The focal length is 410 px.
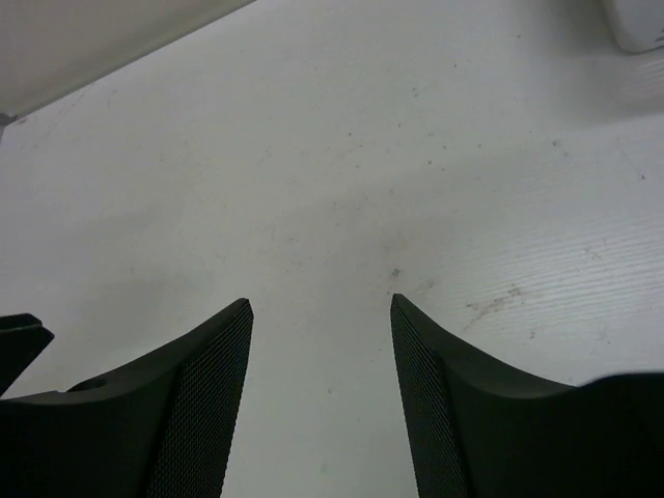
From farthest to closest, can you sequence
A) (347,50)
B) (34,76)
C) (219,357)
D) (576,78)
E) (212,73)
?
(34,76) → (212,73) → (347,50) → (576,78) → (219,357)

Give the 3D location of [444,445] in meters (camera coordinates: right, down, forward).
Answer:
(0.022, 0.038, 0.079)

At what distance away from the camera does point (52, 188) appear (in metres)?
0.630

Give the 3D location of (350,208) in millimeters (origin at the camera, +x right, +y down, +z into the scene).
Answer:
(16, -43, 397)

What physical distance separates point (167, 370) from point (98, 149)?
641 millimetres

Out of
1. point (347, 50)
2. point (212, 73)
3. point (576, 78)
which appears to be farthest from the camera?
point (212, 73)

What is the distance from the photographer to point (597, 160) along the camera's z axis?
318 millimetres

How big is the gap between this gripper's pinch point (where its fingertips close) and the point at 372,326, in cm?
21.2

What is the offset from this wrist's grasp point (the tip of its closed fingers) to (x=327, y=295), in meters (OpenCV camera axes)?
(-0.001, 0.020, 0.230)

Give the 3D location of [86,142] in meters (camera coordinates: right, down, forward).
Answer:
(-0.385, -0.171, 0.628)

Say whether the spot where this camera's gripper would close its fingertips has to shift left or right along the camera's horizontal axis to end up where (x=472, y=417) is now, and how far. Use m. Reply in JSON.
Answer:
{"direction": "right", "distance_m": 0.026}

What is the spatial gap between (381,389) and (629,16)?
0.336 m

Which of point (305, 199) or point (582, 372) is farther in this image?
point (305, 199)

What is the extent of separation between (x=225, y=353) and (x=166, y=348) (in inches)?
0.75

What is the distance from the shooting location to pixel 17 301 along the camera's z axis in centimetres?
57.9

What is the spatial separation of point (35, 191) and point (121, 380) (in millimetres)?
727

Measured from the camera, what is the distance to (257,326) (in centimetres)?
40.0

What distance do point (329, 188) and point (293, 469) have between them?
26.0 centimetres

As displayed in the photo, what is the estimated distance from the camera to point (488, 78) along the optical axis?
37.8cm

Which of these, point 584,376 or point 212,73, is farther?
point 212,73

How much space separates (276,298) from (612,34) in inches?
14.80

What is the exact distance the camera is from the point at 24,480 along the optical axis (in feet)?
0.154

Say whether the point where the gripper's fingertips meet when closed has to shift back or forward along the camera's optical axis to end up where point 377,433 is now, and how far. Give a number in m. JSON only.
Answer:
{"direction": "forward", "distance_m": 0.176}

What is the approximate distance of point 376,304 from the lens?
358mm

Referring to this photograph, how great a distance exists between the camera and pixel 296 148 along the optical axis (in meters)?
0.448

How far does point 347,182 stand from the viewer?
16.06 inches

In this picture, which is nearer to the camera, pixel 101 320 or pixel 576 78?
pixel 576 78
